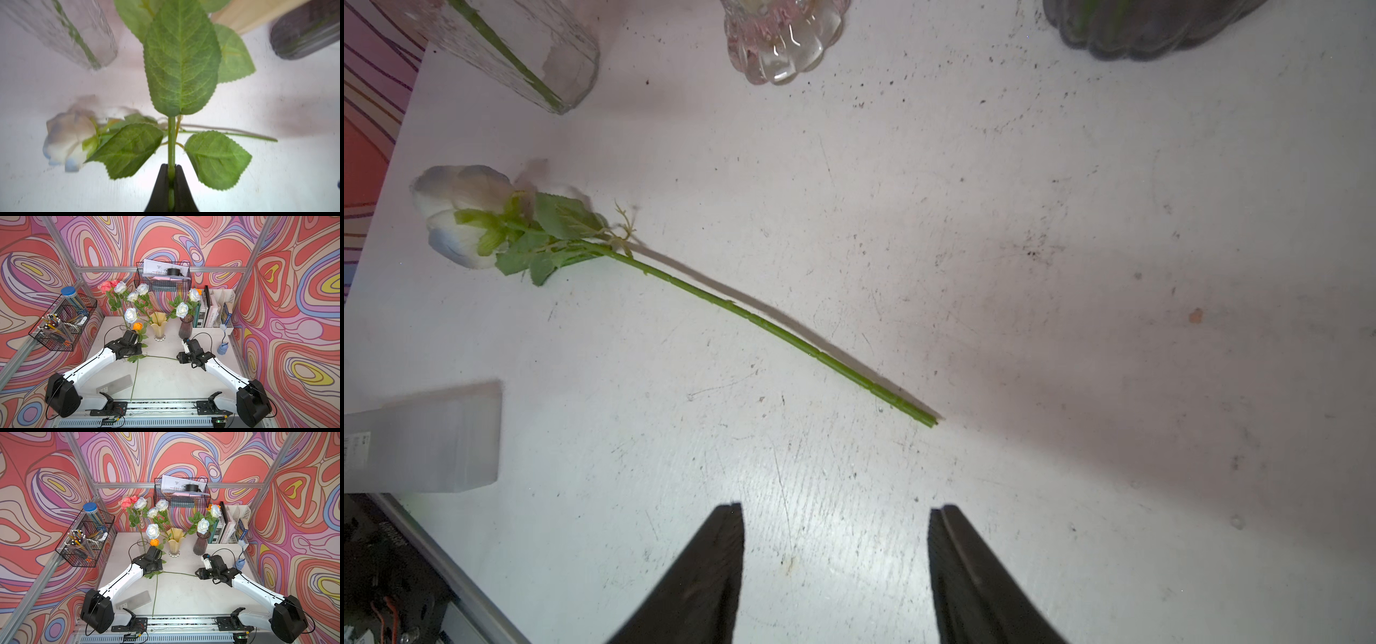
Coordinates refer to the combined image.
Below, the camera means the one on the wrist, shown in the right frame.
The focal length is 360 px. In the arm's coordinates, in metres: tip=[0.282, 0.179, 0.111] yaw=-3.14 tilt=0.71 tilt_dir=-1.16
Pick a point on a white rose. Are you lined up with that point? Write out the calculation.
White rose: pixel (461, 214)
Where the gripper would land if lowered straight down: (908, 460)
Offset right in the picture ≈ -0.340 m
Offset up in the picture ≈ 0.158 m
Picture right, in the arm's axes = (cos(yaw), sin(yaw)) = (cos(-3.14), sin(-3.14)) = (-1.000, -0.002)
Picture up, in the arm's axes = (-sin(yaw), cos(yaw)) = (0.002, -1.000)
Move = offset right * picture right + offset up * picture up = -0.340 * (-1.000, -0.002) + 0.158 * (0.002, -1.000) = (0.340, -0.157) m
Target = tip + move = (0.282, 0.179) + (0.340, -0.157) = (0.622, 0.022) m
Distance to move = sqrt(0.340^2 + (-0.157)^2) = 0.374 m
Lined up (within 0.02 m)? 0.374 >= 0.02, so no
